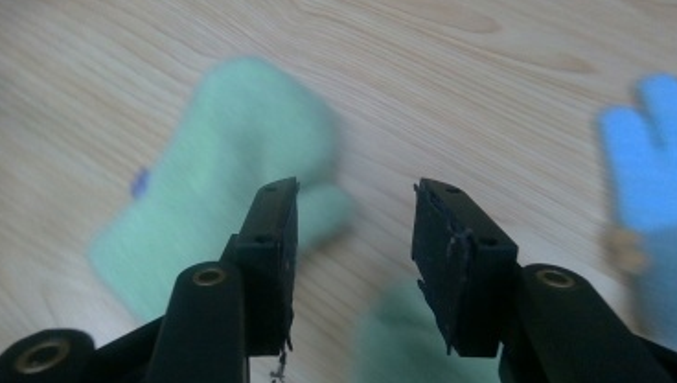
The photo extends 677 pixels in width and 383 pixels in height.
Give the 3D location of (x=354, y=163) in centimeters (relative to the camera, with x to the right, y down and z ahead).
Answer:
(0.7, -1.3, 18.1)

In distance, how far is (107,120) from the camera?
185mm

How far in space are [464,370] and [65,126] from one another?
0.674 ft

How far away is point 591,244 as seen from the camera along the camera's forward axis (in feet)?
0.561

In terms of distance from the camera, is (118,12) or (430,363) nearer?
(430,363)

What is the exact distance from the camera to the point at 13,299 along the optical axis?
0.155m

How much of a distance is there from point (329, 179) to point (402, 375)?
0.263 feet

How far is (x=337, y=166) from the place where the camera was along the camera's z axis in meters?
0.180

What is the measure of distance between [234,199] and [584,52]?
187 mm

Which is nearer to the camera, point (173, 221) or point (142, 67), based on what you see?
point (173, 221)

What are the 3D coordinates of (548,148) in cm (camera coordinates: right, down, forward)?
(9.6, -2.0, 18.7)

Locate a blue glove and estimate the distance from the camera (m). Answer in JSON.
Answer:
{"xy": [663, 168], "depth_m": 0.176}

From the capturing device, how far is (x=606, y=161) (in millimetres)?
184

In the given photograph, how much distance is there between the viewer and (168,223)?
0.149m

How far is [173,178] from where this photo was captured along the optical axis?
0.156 m

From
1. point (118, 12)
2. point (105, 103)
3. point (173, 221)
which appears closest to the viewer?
point (173, 221)

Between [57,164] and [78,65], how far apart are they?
5.6 centimetres

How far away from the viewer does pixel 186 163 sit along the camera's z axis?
0.157 meters
